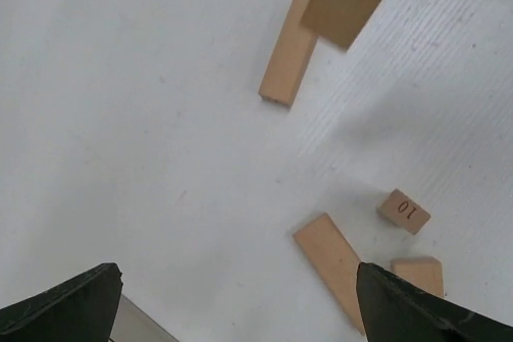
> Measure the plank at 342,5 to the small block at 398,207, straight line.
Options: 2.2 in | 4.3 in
4.3 in
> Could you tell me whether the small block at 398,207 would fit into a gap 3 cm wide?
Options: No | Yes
Yes
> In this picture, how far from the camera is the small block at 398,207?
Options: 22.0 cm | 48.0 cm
22.0 cm
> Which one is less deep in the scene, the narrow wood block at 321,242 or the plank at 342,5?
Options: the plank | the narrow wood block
the plank
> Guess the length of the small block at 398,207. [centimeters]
2.4 cm
